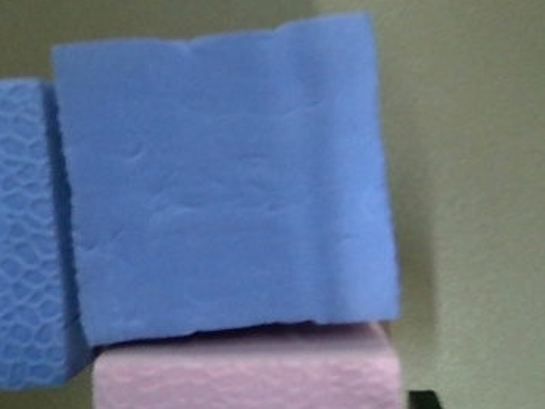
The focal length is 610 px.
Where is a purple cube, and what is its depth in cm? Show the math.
Location: (224, 180)
Opposite edges: (71, 199), (385, 165)
Span in pixels = √((385 - 71)² + (199 - 165)²) = 316 px
Actual span ≈ 6.0 cm
Distance = focal length × actual span / span in pixels = 610 × 6.0 / 316 = 11.6 cm
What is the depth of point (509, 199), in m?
0.18
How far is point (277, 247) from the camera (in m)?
0.12
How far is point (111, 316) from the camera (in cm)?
11.6
